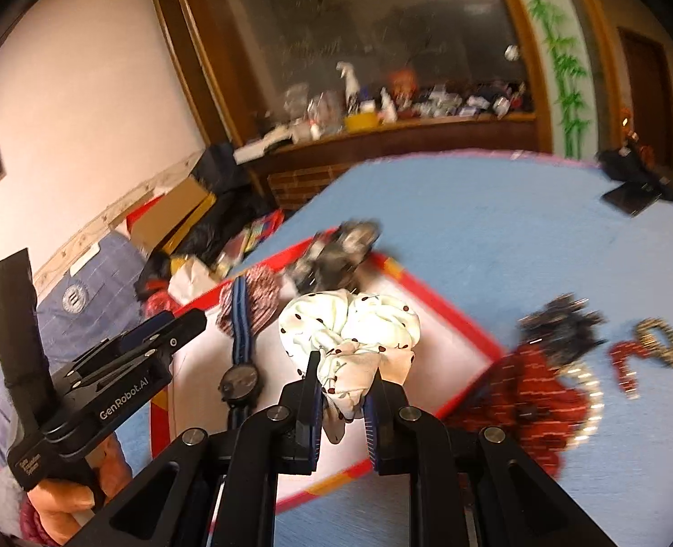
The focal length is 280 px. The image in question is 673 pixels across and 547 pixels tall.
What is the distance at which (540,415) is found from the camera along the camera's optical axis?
9.6 cm

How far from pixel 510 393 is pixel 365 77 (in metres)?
1.084

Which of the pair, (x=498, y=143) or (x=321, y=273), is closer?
(x=321, y=273)

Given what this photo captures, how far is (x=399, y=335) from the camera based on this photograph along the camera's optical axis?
129 millimetres

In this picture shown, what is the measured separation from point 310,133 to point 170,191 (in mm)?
591

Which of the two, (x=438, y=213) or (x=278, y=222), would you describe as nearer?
(x=438, y=213)

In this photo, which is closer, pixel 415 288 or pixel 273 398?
pixel 273 398

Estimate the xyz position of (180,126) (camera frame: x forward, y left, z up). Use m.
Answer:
(1.327, 0.950, 0.912)

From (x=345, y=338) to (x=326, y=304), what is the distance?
24 mm

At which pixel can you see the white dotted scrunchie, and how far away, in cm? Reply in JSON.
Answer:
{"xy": [351, 331], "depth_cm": 13.1}

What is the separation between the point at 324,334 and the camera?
12.6 centimetres

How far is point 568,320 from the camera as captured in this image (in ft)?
0.439

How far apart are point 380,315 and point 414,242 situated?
22.7 centimetres

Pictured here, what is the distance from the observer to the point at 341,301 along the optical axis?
147 mm

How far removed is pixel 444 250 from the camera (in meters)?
0.310

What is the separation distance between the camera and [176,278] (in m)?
0.816

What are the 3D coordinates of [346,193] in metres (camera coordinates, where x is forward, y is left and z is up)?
(0.559, -0.021, 0.165)

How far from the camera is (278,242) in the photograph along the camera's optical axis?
1.534 feet
